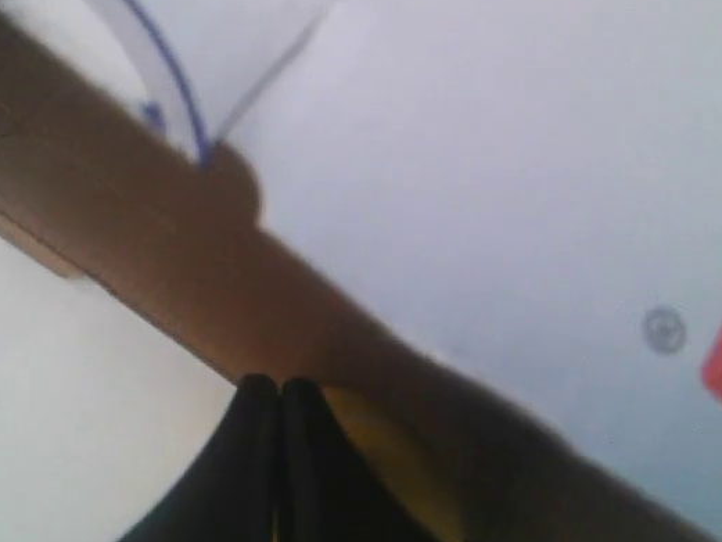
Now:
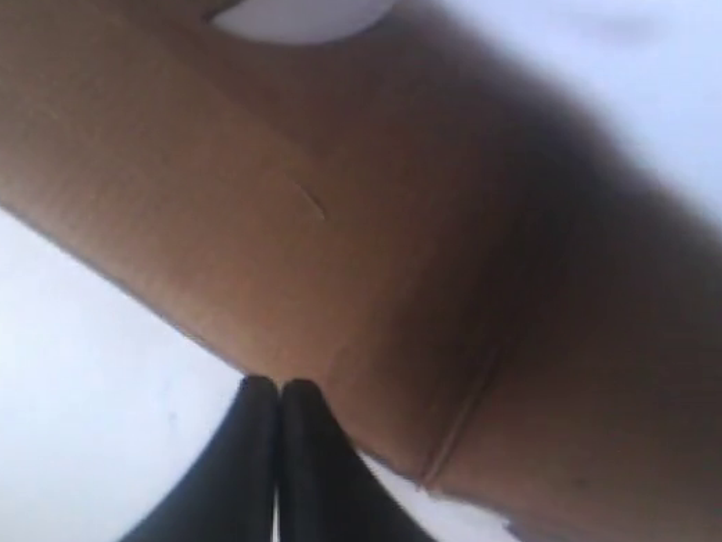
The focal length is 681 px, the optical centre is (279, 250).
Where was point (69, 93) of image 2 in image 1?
[175, 205]
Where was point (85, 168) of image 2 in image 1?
[186, 268]
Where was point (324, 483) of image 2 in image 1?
on the gripper
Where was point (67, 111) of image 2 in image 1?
[173, 220]
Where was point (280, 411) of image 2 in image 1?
on the gripper
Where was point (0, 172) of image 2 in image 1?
[119, 272]
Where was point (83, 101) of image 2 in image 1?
[186, 211]
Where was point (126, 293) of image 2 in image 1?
[218, 374]
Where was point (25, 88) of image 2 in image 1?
[140, 201]
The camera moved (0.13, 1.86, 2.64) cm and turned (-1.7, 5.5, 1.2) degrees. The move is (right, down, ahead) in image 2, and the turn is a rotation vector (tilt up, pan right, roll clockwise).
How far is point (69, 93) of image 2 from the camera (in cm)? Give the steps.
Match in image 1: (175, 205)
Lens distortion: small
Corrected for the turn = (175, 205) rotated by (1.7, -5.5, -1.2) degrees = (105, 186)
Shift in y = 186 − 93 = 93 px
Pixels from centre = 186 − 250 = -64 px
Depth = (focal length × move down − pixels from centre × move ahead) / shift = (681 × 1.86 − (-64) × 2.64) / 93 = (1266.66 − (-168.96)) / 93 = 1435.62 / 93 = 15.4 cm
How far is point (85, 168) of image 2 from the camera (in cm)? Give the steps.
Match in image 1: (186, 268)
Lens distortion: small
Corrected for the turn = (186, 268) rotated by (1.7, -5.5, -1.2) degrees = (119, 251)
Shift in y = 251 − 168 = 83 px
Pixels from centre = 251 − 250 = 1 px
Depth = (focal length × move down − pixels from centre × move ahead) / shift = (681 × 1.86 − 1 × 2.64) / 83 = (1266.66 − 2.64) / 83 = 1264.02 / 83 = 15.2 cm
